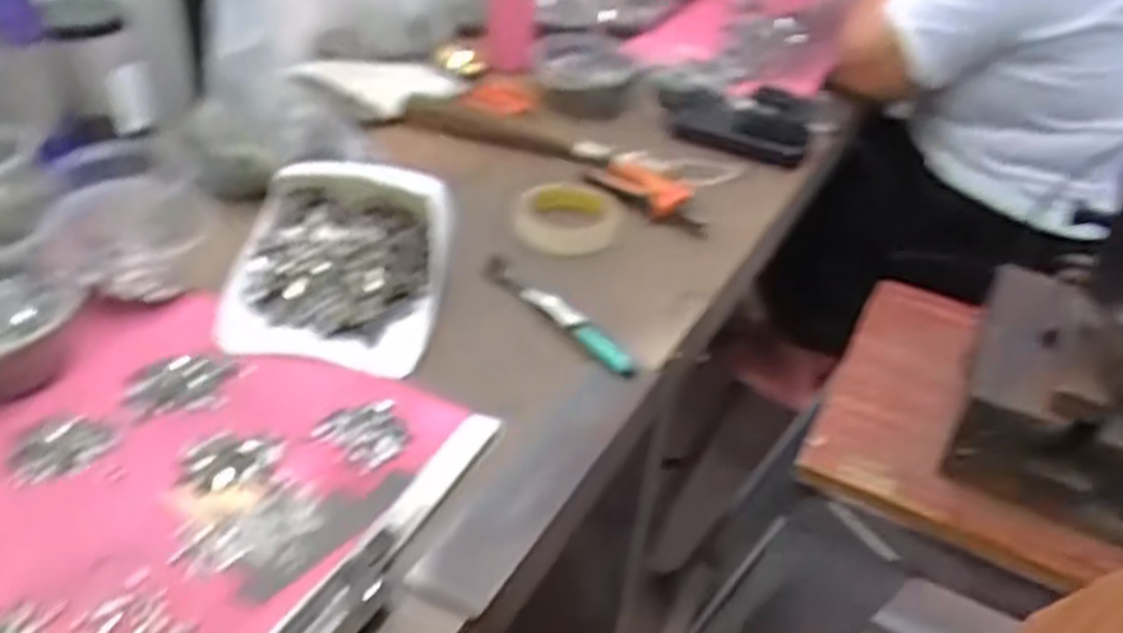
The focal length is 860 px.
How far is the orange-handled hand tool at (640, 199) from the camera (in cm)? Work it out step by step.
Edges: (584, 173), (708, 225)
Real size across the view ≈ 13.7 cm
Apparent size = √((708 - 584)² + (225 - 173)²) = 134 px
Distance from the camera = focal length · real size / apparent size = 860 · 13.7 / 134 = 87.9 cm
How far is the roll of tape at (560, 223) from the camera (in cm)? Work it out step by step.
Edges: (511, 219), (623, 219)
Real size across the view ≈ 10.6 cm
Apparent size = 623 - 511 = 112 px
Distance from the camera = focal length · real size / apparent size = 860 · 10.6 / 112 = 81.4 cm
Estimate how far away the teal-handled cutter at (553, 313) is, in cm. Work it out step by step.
Edges: (488, 260), (636, 372)
Real size across the view ≈ 14.9 cm
Apparent size = √((636 - 488)² + (372 - 260)²) = 186 px
Distance from the camera = focal length · real size / apparent size = 860 · 14.9 / 186 = 68.9 cm
